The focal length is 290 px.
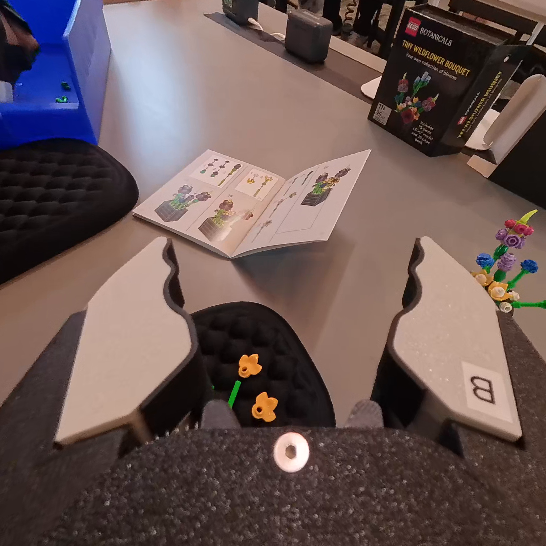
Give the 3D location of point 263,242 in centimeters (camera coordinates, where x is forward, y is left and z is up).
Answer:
(22.7, 0.6, 2.6)

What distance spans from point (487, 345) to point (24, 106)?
1.210 ft

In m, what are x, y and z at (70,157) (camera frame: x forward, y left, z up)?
(0.278, 0.184, 0.109)

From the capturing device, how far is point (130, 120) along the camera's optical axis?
13.79 inches

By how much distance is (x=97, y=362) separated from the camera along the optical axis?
0.245 ft

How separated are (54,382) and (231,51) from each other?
1.914 ft

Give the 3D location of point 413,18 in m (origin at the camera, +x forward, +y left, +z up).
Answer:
(0.295, -0.160, 0.290)

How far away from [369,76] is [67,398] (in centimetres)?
61.1

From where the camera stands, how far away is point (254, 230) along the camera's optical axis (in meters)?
0.261

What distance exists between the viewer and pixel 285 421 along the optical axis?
0.174 meters

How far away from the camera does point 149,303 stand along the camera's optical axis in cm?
8.9

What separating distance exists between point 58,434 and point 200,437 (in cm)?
2.9

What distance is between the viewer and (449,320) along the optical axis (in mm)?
78

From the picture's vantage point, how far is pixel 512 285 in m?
0.212

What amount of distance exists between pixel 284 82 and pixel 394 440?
0.518 metres

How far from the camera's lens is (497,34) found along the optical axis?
28.2 centimetres

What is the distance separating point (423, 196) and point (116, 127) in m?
0.366

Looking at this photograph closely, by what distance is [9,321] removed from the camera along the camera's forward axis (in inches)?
8.45
